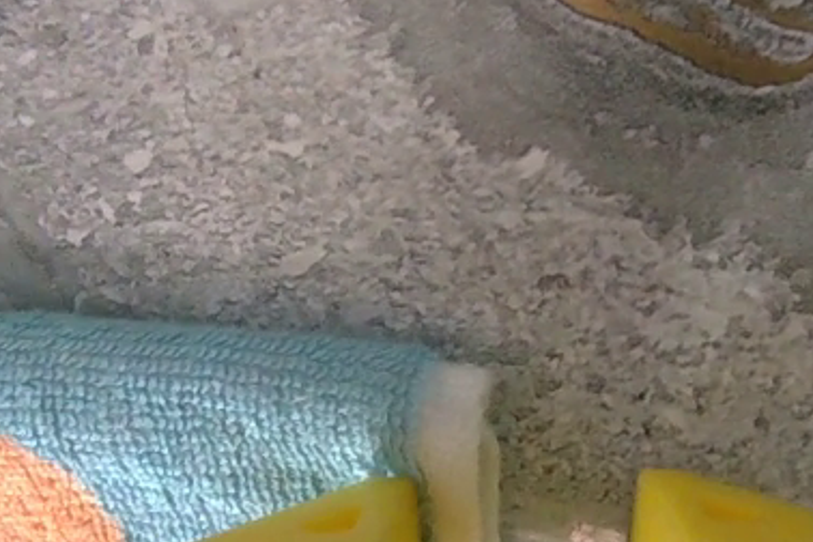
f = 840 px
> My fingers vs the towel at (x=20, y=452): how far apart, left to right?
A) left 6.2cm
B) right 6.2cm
A)
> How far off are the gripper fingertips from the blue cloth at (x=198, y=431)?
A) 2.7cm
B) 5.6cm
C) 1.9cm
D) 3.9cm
D)
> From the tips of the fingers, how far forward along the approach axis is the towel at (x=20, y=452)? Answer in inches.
0.3in
